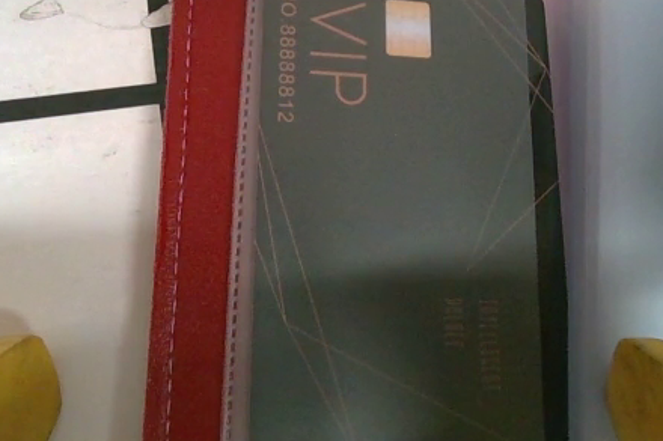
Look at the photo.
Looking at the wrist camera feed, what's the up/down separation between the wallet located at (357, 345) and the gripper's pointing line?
0.3 centimetres up
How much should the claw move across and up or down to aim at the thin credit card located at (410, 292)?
1.3 centimetres to the right, 0.8 centimetres up
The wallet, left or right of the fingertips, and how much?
0.5 centimetres to the right
